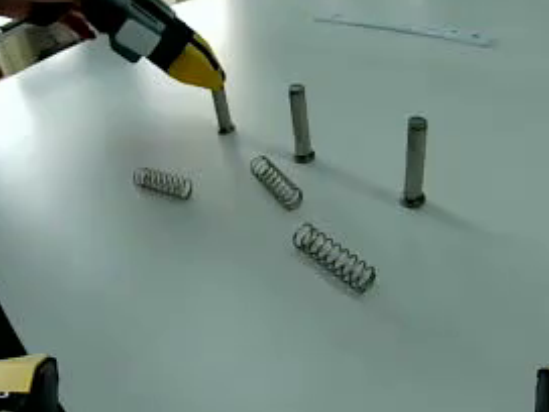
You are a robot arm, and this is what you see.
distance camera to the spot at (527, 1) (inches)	26.5
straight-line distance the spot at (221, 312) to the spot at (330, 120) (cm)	21.0
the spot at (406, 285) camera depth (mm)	217
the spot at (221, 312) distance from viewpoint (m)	0.221
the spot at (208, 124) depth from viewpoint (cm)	39.0
